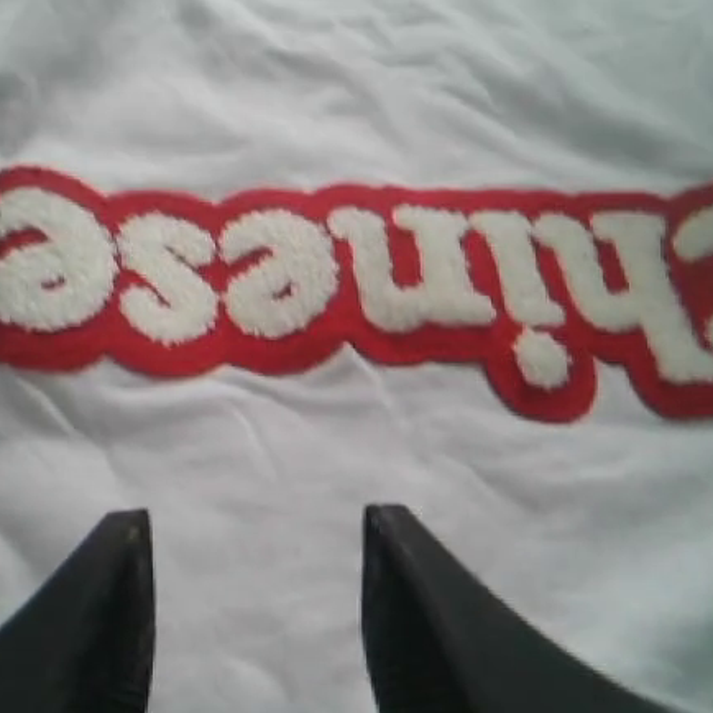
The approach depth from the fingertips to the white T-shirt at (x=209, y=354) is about 13.6 centimeters.
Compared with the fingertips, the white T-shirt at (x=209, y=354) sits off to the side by 1.4 centimeters left.
